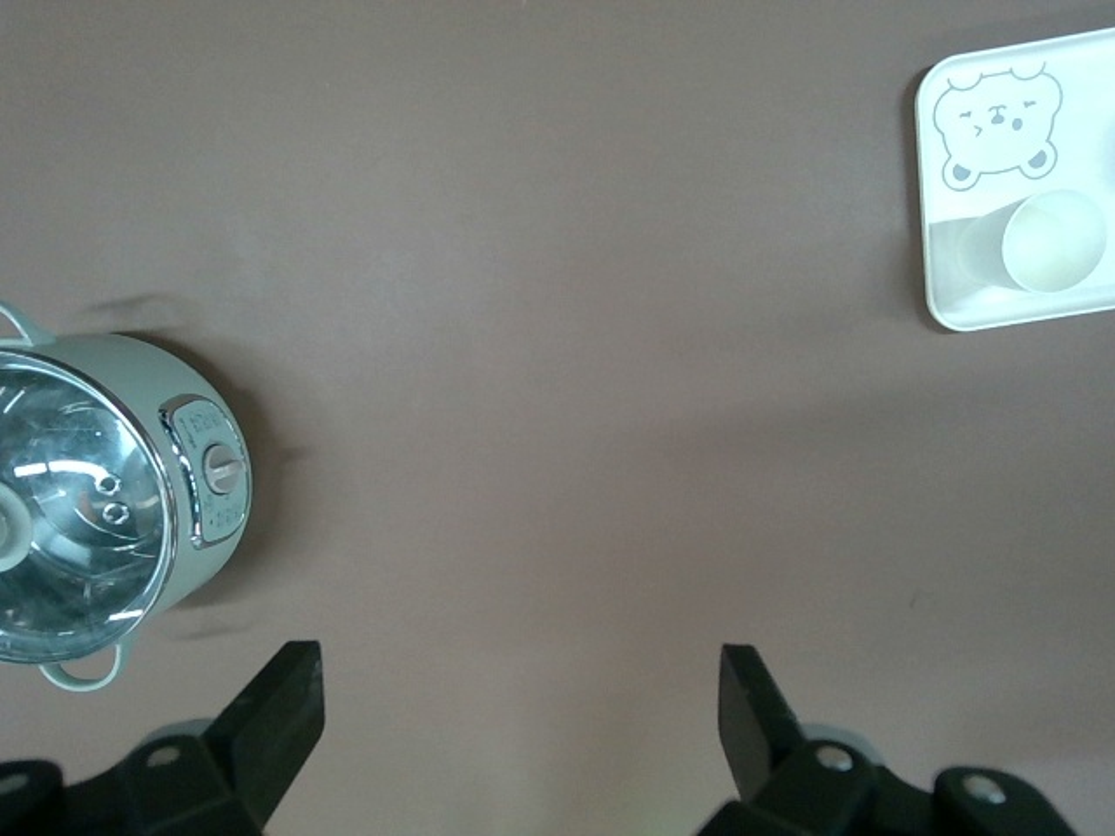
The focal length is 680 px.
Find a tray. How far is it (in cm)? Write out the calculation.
Location: (974, 310)
Opposite edges: (1014, 46), (1014, 324)
Apparent size = 324 − 46 = 278 px
Real size ≈ 22.3 cm
Depth = focal length × real size ÷ apparent size = 680 × 22.3 ÷ 278 = 54.5 cm
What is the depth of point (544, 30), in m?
0.548
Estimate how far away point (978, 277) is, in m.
0.574
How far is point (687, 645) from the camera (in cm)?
64.1
